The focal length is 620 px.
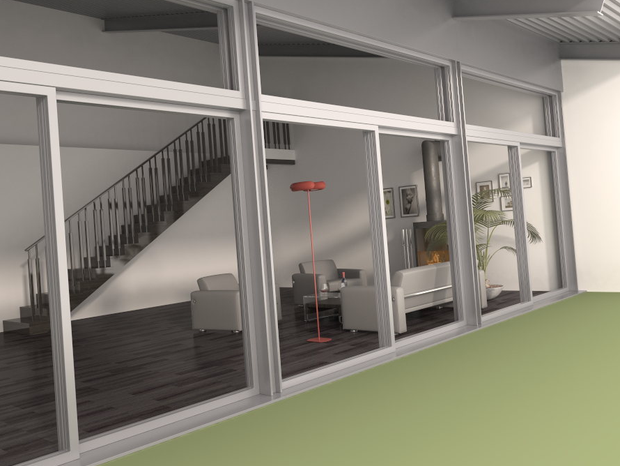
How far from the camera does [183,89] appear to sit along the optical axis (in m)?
4.31

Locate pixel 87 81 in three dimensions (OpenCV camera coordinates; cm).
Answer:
(-138, -93, 378)

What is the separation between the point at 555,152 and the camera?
9.50m

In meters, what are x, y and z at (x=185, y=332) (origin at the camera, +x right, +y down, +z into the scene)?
(-1.67, 1.34, 8.33)

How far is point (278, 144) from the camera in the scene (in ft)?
43.1

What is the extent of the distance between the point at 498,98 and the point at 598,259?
9.90 feet

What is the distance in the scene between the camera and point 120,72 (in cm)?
1264

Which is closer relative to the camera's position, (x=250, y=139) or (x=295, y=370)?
(x=250, y=139)

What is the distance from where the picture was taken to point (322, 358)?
6022mm

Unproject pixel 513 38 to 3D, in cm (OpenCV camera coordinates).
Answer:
(275, -262, 829)

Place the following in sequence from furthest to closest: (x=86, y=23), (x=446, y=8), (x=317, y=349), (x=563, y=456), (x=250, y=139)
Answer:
1. (x=86, y=23)
2. (x=446, y=8)
3. (x=317, y=349)
4. (x=250, y=139)
5. (x=563, y=456)

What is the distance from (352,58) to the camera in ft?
40.1

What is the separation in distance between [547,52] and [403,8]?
3.79 m

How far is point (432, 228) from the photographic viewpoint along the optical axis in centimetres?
955

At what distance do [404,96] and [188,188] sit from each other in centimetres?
443

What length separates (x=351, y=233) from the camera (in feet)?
41.0

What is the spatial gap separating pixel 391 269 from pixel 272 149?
11.7 feet

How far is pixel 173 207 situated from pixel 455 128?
588cm

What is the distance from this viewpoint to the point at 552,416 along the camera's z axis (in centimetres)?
387

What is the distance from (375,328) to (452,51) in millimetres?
3282

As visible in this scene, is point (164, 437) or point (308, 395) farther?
point (308, 395)

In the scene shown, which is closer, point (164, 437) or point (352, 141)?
point (164, 437)

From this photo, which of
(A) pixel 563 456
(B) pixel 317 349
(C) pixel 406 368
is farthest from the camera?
(B) pixel 317 349
